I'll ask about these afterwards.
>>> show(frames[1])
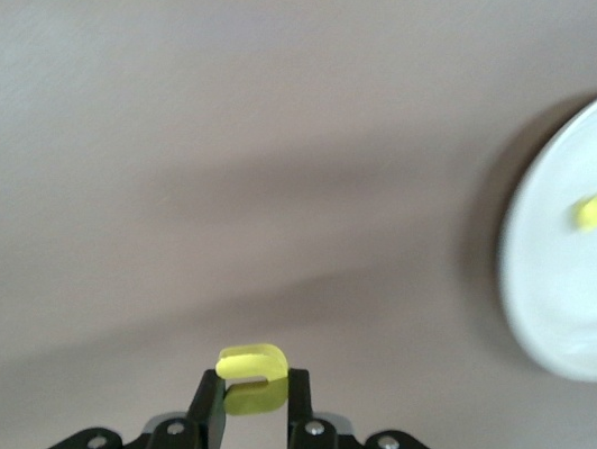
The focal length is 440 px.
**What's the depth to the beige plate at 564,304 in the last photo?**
The camera is 0.299 meters from the beige plate at 564,304 in the last photo.

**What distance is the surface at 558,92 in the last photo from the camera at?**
It's roughly 0.266 meters from the lens.

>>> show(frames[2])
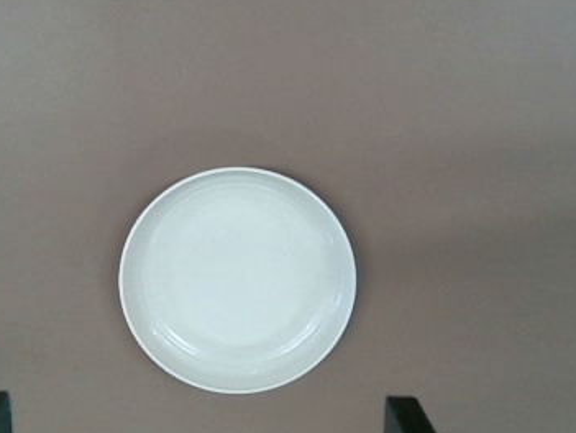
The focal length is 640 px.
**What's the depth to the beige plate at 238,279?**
0.553 meters from the camera.

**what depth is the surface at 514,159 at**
About 0.550 meters.

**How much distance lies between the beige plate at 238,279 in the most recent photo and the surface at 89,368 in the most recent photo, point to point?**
Approximately 0.159 meters.

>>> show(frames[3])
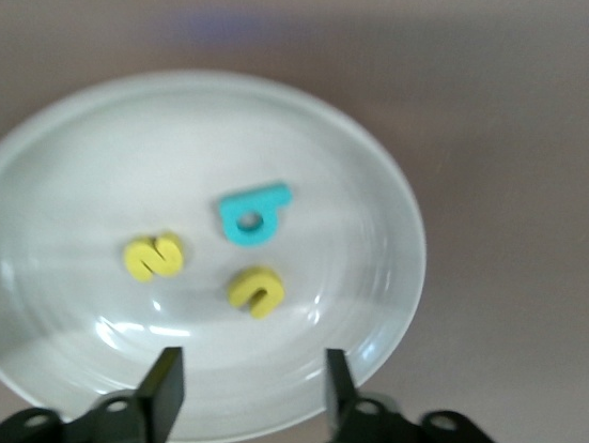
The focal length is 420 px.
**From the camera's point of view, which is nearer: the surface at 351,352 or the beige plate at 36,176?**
The beige plate at 36,176 is closest.

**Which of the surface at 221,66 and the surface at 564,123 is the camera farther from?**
The more distant is the surface at 564,123.

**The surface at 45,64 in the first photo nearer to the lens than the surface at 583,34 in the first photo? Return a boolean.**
True

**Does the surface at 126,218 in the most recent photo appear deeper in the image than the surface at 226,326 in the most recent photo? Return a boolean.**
False

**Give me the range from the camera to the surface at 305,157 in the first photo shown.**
It's roughly 0.244 meters from the lens.

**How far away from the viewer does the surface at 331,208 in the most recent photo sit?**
That's 0.190 meters.

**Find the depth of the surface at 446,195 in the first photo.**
Depth: 0.266 meters.

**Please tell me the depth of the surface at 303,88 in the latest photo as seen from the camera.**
It's roughly 0.167 meters from the lens.

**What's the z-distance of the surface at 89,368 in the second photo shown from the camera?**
Around 0.567 meters.

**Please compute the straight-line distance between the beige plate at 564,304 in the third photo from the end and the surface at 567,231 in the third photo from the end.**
The distance is about 0.052 meters.

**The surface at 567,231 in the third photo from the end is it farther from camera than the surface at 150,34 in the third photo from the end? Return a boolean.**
True

